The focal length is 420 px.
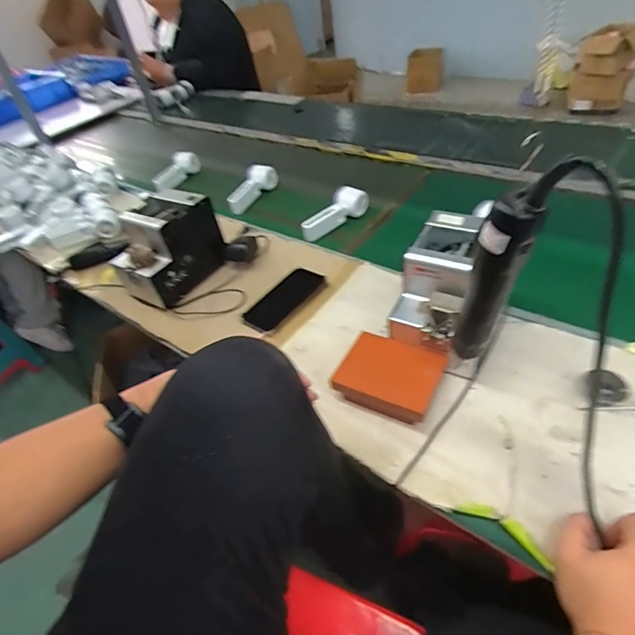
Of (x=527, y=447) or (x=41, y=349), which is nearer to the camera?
(x=527, y=447)

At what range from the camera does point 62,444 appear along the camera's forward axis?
42.3cm

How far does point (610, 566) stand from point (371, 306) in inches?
17.57

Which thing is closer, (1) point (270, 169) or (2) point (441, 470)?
(2) point (441, 470)

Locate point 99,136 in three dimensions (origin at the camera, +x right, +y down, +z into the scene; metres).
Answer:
(-1.059, -0.879, 2.041)

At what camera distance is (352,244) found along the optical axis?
0.93 m

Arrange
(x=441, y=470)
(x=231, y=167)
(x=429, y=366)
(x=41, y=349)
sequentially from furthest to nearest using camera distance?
(x=41, y=349), (x=231, y=167), (x=429, y=366), (x=441, y=470)

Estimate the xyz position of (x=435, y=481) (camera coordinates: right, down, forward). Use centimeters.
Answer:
(13.5, 18.8, 47.9)

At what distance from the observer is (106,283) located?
941 millimetres

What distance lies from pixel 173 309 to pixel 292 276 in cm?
24.1

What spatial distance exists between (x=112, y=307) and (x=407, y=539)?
2.470ft

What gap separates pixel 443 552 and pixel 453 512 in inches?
24.71

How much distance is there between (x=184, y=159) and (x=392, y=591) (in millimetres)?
1305

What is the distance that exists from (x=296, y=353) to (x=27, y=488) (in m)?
0.38

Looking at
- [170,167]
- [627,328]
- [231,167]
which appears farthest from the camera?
[231,167]

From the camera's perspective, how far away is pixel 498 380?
574 mm

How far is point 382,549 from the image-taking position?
655 millimetres

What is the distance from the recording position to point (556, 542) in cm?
40.1

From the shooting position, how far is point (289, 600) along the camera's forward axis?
22.91 inches

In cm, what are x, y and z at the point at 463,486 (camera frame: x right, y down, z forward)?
(16.5, 19.1, 47.3)

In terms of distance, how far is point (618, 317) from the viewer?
0.69m

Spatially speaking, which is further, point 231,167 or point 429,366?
point 231,167

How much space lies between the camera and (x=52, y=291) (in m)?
2.20
